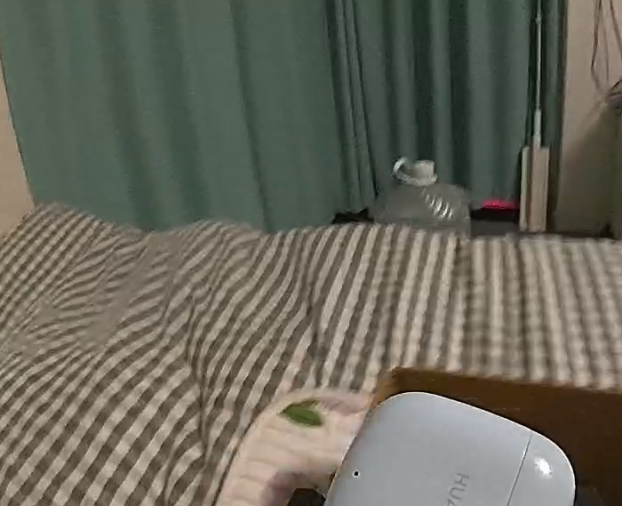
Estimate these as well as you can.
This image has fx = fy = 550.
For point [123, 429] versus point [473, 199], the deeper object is point [473, 199].
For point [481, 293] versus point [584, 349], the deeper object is point [481, 293].
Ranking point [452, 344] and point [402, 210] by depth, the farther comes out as point [402, 210].
